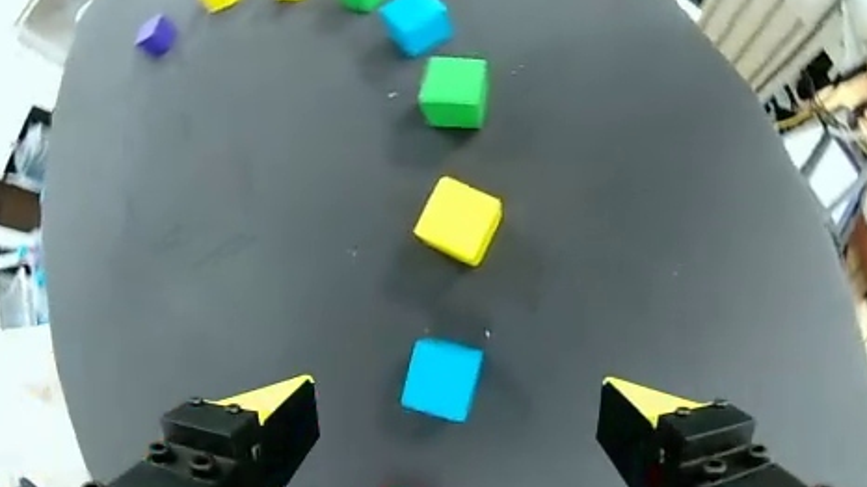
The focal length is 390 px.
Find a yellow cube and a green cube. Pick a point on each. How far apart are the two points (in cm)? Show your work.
Yellow cube: pixel (458, 223), depth: about 17.7 cm
Green cube: pixel (453, 93), depth: about 19.1 cm
Offset across the image: about 6.8 cm
Depth offset = 19.1 - 17.7 = 1.4 cm
Distance = sqrt(offset across the image^2 + depth offset^2) = sqrt(6.8^2 + 1.4^2) = 6.9 cm
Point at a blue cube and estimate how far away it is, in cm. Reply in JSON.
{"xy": [415, 13], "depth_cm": 20.6}
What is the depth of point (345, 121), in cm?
23.1
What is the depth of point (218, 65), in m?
0.26
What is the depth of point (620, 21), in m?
0.22
